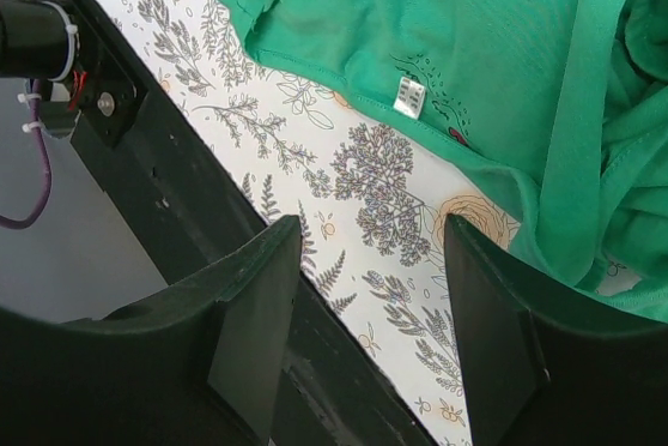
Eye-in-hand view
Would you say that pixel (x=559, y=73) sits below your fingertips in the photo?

no

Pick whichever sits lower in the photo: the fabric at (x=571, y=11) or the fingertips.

the fingertips

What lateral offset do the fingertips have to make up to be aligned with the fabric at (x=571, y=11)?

6.6 cm to the right

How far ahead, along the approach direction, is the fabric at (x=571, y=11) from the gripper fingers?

5.6 cm

